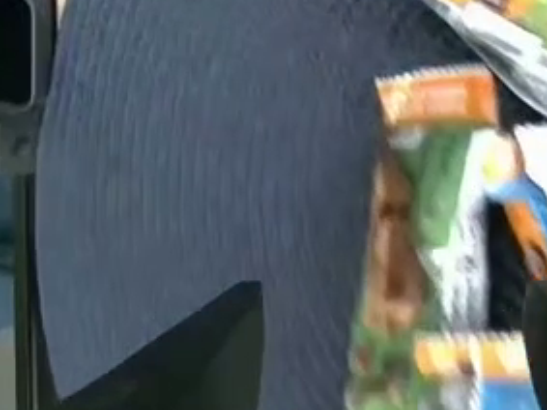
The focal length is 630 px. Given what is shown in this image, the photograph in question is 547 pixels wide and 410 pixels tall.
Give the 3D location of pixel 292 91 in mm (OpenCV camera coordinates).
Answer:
(6, -33, 186)

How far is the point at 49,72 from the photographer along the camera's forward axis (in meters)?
0.227

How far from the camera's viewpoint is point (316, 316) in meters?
0.180

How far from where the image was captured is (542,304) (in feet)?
0.301

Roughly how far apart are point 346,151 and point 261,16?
0.167 ft

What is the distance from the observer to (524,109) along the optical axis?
0.147 m

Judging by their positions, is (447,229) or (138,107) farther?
(138,107)

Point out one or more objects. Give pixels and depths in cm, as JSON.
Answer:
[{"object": "green-and-orange bar", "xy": [431, 252], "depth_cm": 14.3}]

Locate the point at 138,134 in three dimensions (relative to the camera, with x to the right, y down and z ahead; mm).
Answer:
(-44, -23, 211)

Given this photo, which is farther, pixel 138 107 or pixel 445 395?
pixel 138 107

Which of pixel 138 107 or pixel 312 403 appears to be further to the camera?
pixel 138 107

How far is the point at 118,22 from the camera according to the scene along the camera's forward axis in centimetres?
21.6

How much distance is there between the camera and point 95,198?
0.217 m

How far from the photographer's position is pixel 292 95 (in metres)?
0.185

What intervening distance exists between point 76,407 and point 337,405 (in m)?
0.121

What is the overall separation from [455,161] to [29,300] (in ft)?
0.525

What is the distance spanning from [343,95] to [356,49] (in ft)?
0.045

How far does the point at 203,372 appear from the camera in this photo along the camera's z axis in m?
0.073
